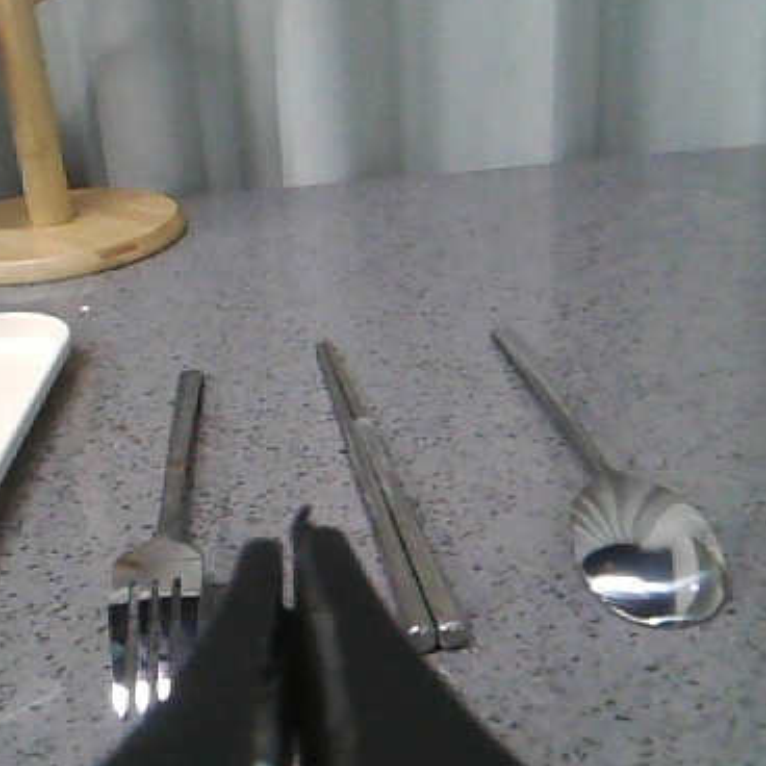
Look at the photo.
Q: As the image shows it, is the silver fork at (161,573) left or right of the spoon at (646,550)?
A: left
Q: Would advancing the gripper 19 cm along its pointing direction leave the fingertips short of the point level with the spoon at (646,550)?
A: no
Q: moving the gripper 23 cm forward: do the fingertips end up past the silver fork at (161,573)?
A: yes
